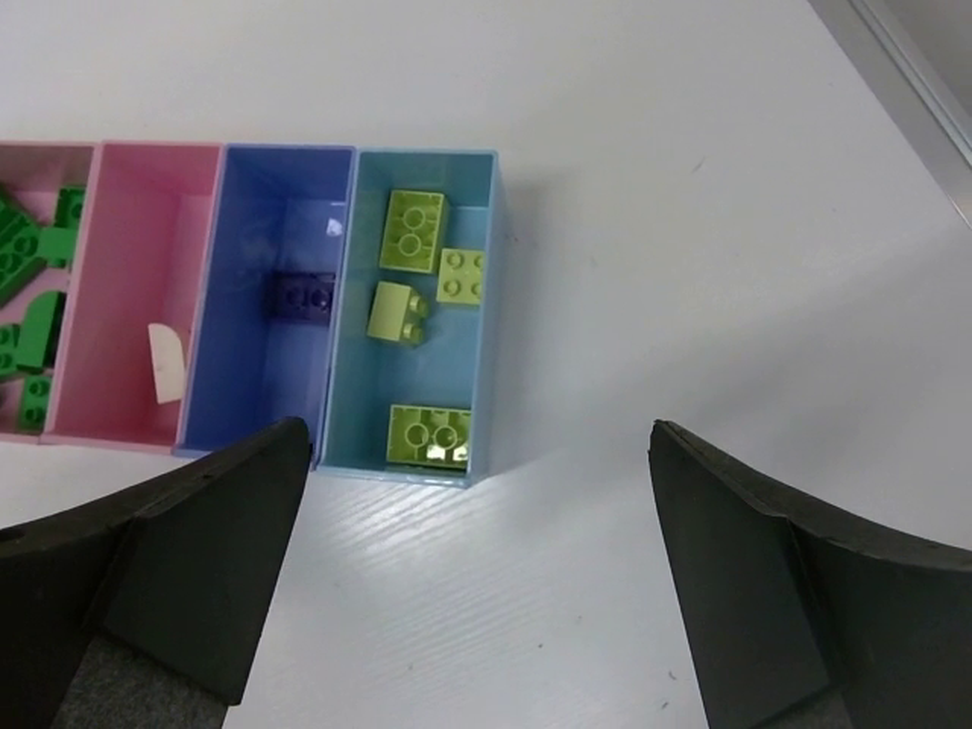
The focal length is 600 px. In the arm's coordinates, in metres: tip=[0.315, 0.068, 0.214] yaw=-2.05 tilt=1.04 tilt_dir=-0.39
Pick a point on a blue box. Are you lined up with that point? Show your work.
Blue box: at (441, 372)
Where the gripper would land if lowered straight down: (545, 449)
Error right in the picture ≈ -0.060 m
Error up in the picture ≈ 0.044 m
Picture right, in the arm's axes = (cos(yaw), sin(yaw)) = (cos(-2.05), sin(-2.05)) = (-0.461, -0.887)
Picture up, in the arm's axes = (-sin(yaw), cos(yaw)) = (0.887, -0.461)
Move = error right × picture right + error up × picture up = -0.060 × (-0.461, -0.887) + 0.044 × (0.887, -0.461) = (0.067, 0.033) m
Goal = tip + move = (0.315, 0.068) + (0.067, 0.033) = (0.382, 0.101) m
Distance to move = √(0.067² + 0.033²) = 0.075 m
Lined up (within 0.02 m)? 0.075 ≥ 0.02, so no
